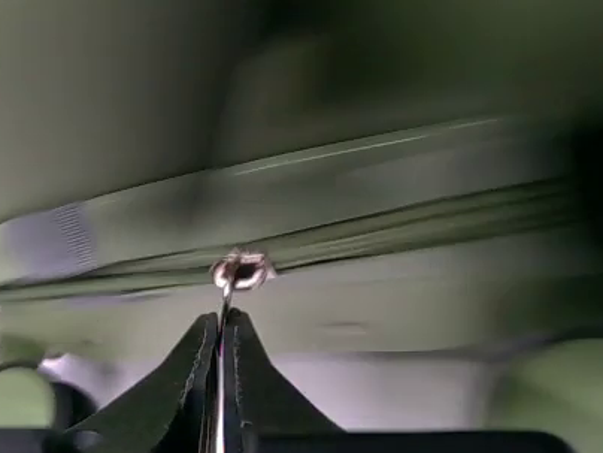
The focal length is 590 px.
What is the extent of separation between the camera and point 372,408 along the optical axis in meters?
0.222

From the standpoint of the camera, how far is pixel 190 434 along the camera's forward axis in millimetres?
75

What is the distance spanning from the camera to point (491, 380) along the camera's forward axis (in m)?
0.195

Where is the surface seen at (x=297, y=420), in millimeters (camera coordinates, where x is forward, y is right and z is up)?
(82, -1, -27)

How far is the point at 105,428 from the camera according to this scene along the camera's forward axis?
0.076m

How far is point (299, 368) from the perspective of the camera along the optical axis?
0.810 feet

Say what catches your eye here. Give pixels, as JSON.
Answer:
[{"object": "zipper", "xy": [390, 222]}]

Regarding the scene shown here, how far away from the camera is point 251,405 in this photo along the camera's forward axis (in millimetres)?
86

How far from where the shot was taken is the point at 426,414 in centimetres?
21.1

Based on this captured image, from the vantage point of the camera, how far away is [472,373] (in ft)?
0.687

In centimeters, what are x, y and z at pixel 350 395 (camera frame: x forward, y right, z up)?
(22.9, 1.9, -6.5)
